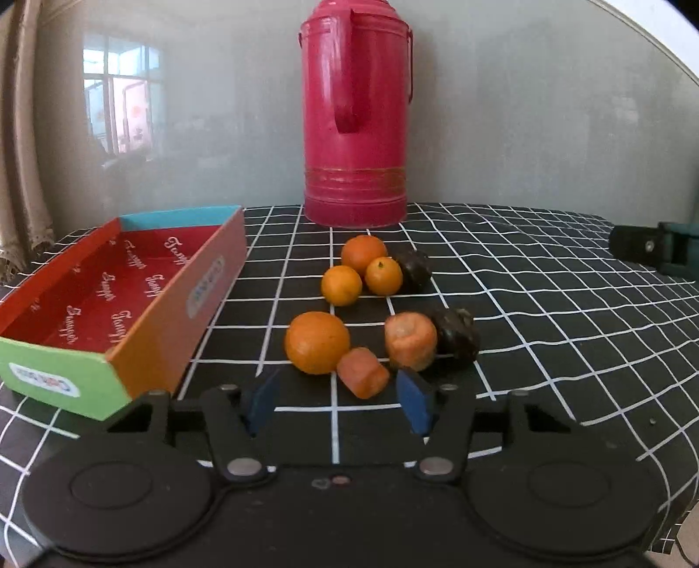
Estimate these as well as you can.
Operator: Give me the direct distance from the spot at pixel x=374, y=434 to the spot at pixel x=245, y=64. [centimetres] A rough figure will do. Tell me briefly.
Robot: approx 55 cm
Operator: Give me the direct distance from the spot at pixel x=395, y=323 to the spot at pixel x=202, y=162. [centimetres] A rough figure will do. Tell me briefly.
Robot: approx 48 cm
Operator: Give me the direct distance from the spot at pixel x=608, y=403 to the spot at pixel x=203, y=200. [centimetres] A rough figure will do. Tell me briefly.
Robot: approx 62 cm
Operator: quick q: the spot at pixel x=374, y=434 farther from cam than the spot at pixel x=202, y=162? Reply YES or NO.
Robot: NO
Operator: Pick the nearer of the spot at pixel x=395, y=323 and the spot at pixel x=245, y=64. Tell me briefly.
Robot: I'd say the spot at pixel x=395, y=323.
